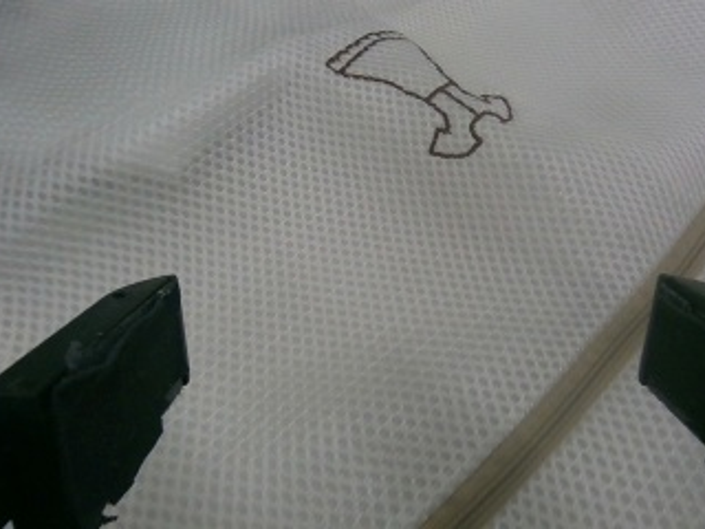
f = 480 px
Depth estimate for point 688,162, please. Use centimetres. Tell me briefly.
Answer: That's 18.8 centimetres.
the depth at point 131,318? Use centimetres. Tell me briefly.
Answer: Roughly 7.6 centimetres.
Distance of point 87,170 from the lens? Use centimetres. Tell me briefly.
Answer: 16.5 centimetres from the camera.
